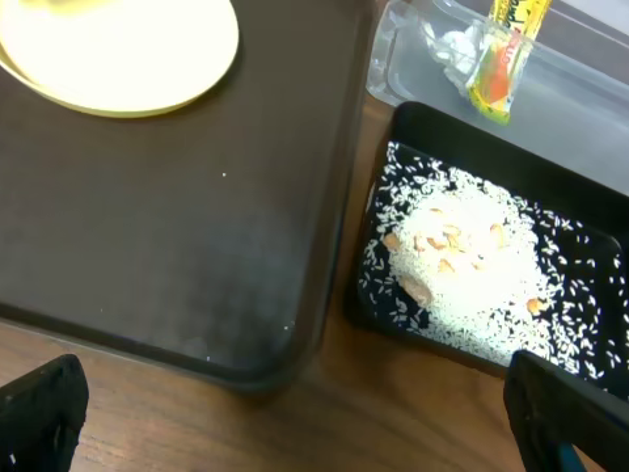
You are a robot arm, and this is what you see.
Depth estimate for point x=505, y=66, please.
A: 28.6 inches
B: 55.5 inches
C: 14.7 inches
C: 14.7 inches
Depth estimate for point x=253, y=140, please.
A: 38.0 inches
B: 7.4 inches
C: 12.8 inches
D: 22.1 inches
C: 12.8 inches
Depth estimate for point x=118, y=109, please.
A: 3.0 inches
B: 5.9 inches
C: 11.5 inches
C: 11.5 inches
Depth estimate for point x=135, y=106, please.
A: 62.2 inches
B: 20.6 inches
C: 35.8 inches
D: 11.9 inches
D: 11.9 inches
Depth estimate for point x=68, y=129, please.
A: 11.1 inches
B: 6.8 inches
A: 11.1 inches
